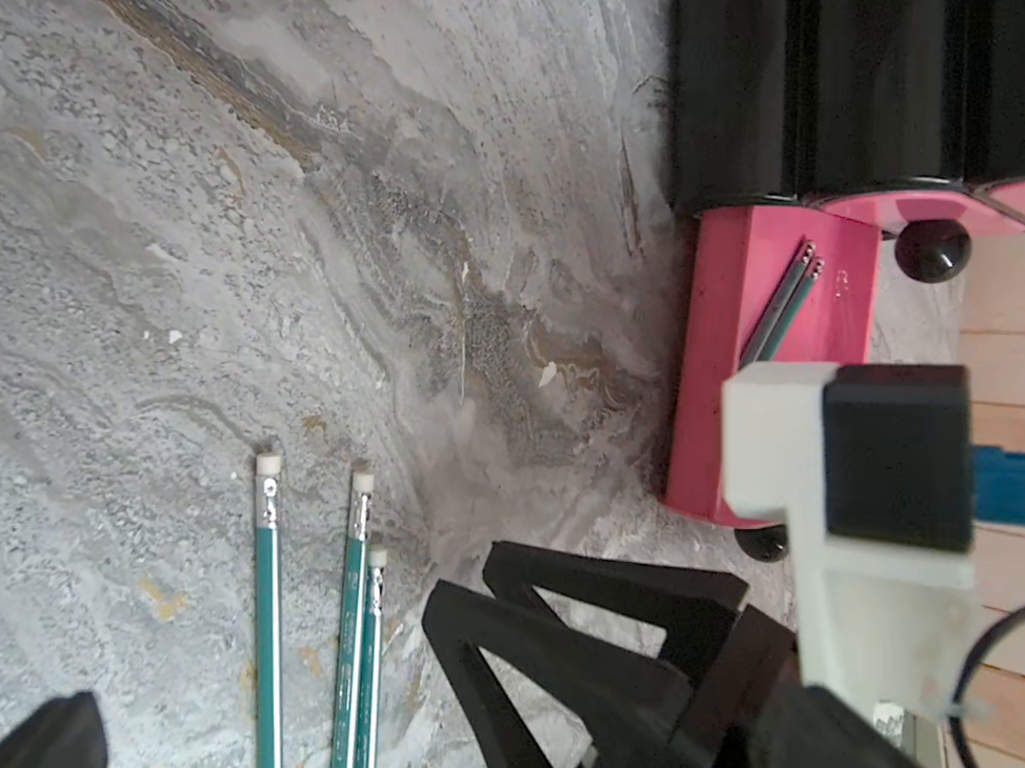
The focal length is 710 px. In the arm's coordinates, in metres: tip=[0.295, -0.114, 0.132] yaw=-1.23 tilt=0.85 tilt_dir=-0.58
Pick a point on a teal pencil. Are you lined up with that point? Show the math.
Teal pencil: at (364, 479)
Where the gripper would land, going straight down: (129, 527)
Error right in the image ≈ 0.071 m
Error up in the image ≈ 0.002 m
Image right, in the arm's axes = (cos(yaw), sin(yaw)) = (cos(-1.23), sin(-1.23)) = (0.334, -0.942)
Image up, in the arm's axes = (-sin(yaw), cos(yaw)) = (0.942, 0.334)
Move = error right × image right + error up × image up = 0.071 × (0.334, -0.942) + 0.002 × (0.942, 0.334) = (0.026, -0.066) m
Goal = tip + move = (0.295, -0.114) + (0.026, -0.066) = (0.321, -0.180) m
Distance to move = √(0.026² + (-0.066)²) = 0.071 m
Lined up (within 0.02 m)? 0.071 ≥ 0.02, so no
